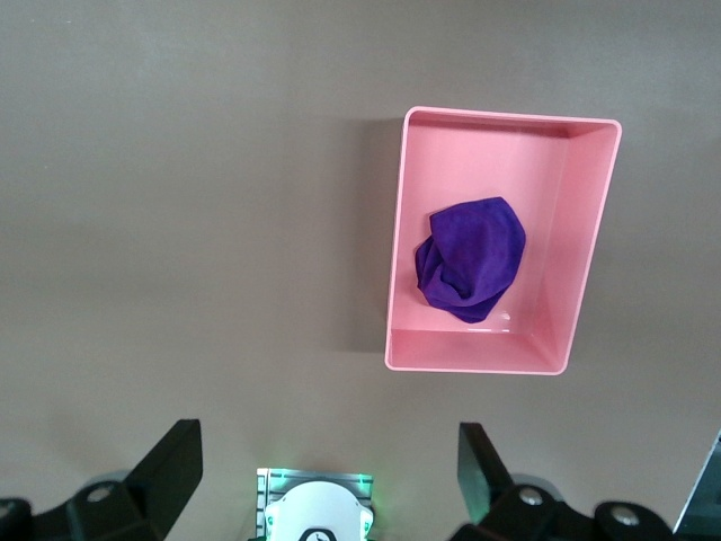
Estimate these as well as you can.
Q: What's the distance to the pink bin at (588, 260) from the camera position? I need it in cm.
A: approx. 52 cm
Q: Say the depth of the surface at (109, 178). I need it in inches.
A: approx. 22 in
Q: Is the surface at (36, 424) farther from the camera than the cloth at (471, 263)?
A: yes
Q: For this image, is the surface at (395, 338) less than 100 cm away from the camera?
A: yes
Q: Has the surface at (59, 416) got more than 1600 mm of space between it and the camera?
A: no
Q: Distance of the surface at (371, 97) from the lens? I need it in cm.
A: approx. 55 cm
